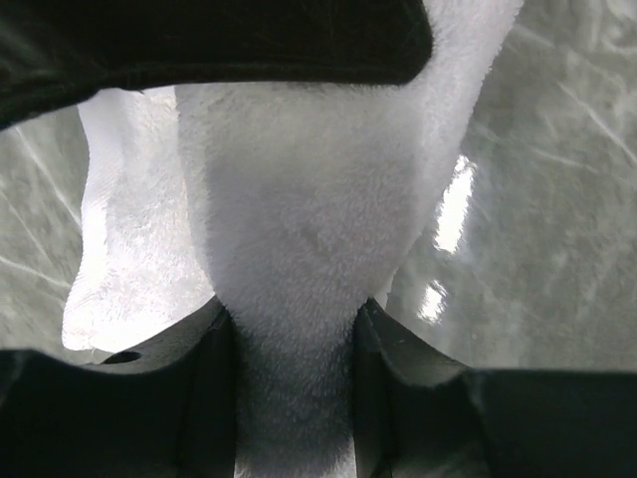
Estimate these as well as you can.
| the white towel at 299,229 z distance from camera | 100mm. |
| the spot at pixel 535,306 distance to camera | 175mm. |
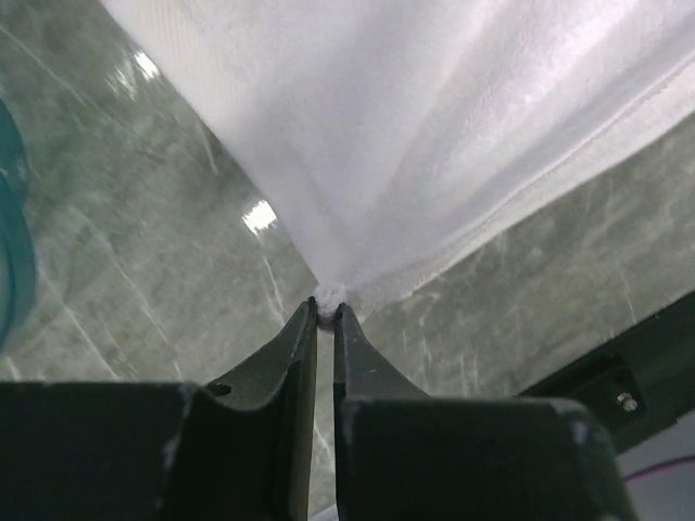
| the towel at 434,130 z distance from camera | 186mm. |
| the spot at pixel 287,229 distance to camera | 208mm. |
